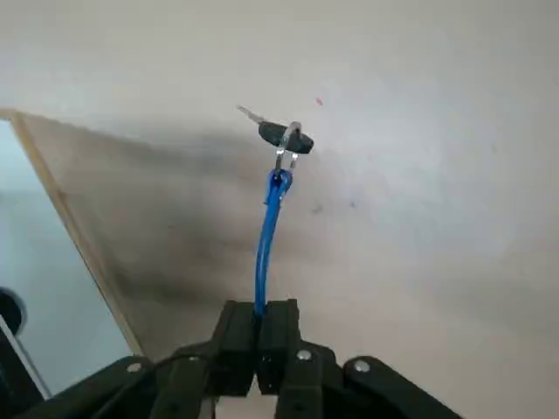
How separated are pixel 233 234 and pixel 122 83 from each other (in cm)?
18.0

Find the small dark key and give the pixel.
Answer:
(285, 135)

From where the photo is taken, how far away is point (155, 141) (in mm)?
329

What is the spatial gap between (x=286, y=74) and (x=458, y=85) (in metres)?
0.155

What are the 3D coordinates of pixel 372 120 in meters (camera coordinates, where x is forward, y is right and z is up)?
(0.313, 0.084, 0.086)

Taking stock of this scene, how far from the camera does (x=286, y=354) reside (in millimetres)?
106

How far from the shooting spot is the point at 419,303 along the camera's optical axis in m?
0.340

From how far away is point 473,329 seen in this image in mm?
341

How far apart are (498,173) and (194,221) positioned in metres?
0.295

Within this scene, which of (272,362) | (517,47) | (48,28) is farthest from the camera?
(48,28)

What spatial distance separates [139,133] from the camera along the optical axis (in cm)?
32.8

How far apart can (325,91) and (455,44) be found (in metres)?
0.121

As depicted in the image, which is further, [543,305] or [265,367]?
[543,305]

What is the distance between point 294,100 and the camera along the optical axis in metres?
0.314

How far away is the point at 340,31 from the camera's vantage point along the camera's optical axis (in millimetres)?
301

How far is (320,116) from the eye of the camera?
0.315 metres

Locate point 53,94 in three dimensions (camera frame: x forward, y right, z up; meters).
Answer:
(0.327, -0.223, 0.116)

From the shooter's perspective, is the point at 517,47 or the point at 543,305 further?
the point at 543,305
